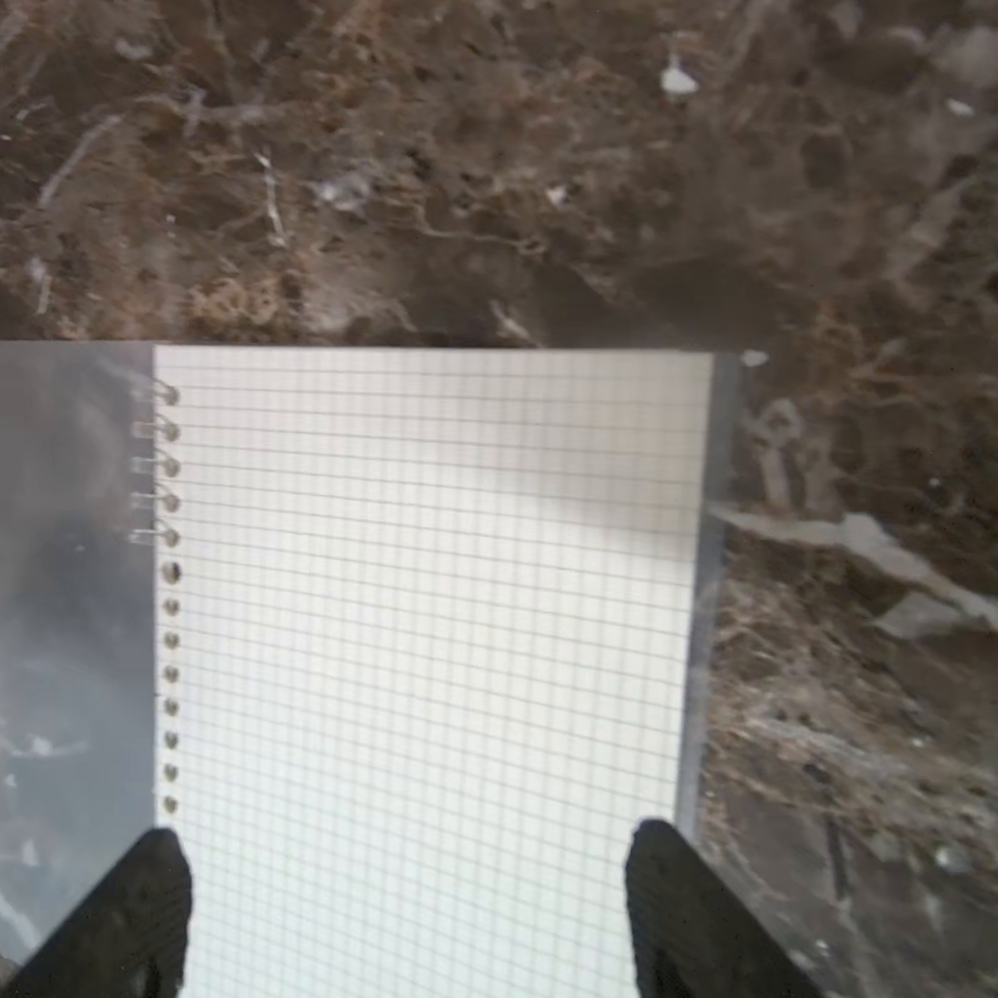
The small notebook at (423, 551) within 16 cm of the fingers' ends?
yes

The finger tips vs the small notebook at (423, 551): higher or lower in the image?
lower

